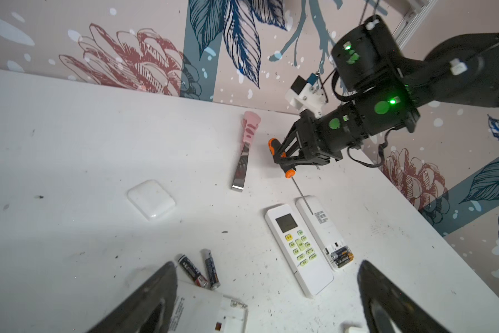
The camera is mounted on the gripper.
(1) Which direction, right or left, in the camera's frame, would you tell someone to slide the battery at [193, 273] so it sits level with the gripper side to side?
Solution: right
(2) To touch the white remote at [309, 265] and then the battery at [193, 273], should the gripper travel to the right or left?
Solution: left
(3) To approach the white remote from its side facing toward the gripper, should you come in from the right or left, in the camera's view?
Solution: left
